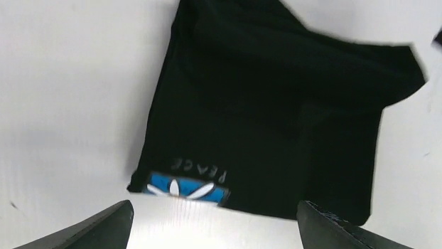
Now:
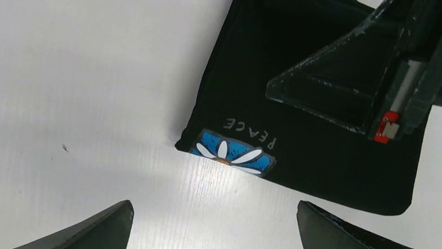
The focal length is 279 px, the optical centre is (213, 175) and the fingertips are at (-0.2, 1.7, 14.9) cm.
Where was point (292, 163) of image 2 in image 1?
[247, 192]
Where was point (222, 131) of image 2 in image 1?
[170, 171]
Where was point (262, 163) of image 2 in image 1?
[217, 195]
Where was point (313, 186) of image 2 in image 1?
[273, 208]
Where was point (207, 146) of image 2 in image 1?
[157, 186]
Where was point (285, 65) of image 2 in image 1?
[227, 101]
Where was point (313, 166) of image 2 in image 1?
[269, 190]
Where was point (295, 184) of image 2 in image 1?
[255, 209]
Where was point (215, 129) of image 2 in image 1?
[163, 171]
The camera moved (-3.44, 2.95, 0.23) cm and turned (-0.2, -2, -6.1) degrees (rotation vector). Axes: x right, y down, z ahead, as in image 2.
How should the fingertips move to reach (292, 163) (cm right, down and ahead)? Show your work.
Same point in image 1: (247, 192)
Lens distortion: small
Without the rotation = (247, 192) rotated by (0.2, 2, 6.1) degrees = (255, 195)
Parallax in x = 255 − 292 = -37 px
Pixels from centre = 255 − 213 = 42 px
Depth = (focal length × move right − pixels from centre × move ahead) ÷ parallax = (279 × (-3.44) − 42 × 0.23) ÷ (-37) = (-959.76 − 9.66) ÷ (-37) = -969.42 ÷ (-37) = 26.2 cm
Right of the camera = (x − centre x) × depth ÷ focal length = (292 − 213) × 26.2 ÷ 279 = 7.4 cm
Down from the camera = (y − centre y) × depth ÷ focal length = (163 − 175) × 26.2 ÷ 279 = -1.1 cm
From the fingertips = (right, down, depth) − fingertips = (7.4, -1.1, 26.2) − (-0.2, 1.7, 14.9) = (7.6, -2.8, 11.3) cm
Would the fingertips close on that exact spot? no
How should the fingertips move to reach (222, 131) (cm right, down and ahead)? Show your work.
Same point in image 1: (170, 171)
Lens distortion: small
Without the rotation = (170, 171) rotated by (0.2, 2, 6.1) degrees = (181, 166)
Parallax in x = 181 − 222 = -41 px
Pixels from centre = 181 − 213 = -32 px
Depth = (focal length × move right − pixels from centre × move ahead) ÷ parallax = (279 × (-3.44) − (-32) × 0.23) ÷ (-41) = (-959.76 − (-7.36)) ÷ (-41) = -952.4 ÷ (-41) = 23.2 cm
Right of the camera = (x − centre x) × depth ÷ focal length = (222 − 213) × 23.2 ÷ 279 = 0.7 cm
Down from the camera = (y − centre y) × depth ÷ focal length = (131 − 175) × 23.2 ÷ 279 = -3.7 cm
From the fingertips = (right, down, depth) − fingertips = (0.7, -3.7, 23.2) − (-0.2, 1.7, 14.9) = (0.9, -5.4, 8.3) cm
Would the fingertips close on that exact spot? no
